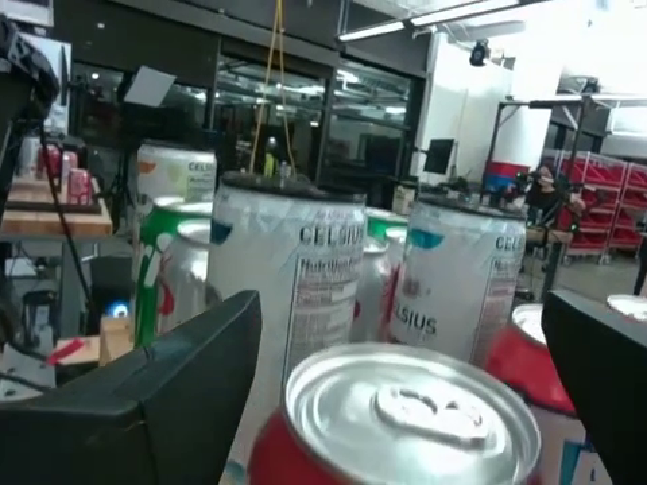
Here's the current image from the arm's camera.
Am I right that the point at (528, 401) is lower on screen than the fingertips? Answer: Yes
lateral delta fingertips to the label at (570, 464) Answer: Right 49 mm
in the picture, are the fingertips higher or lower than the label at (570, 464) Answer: Higher
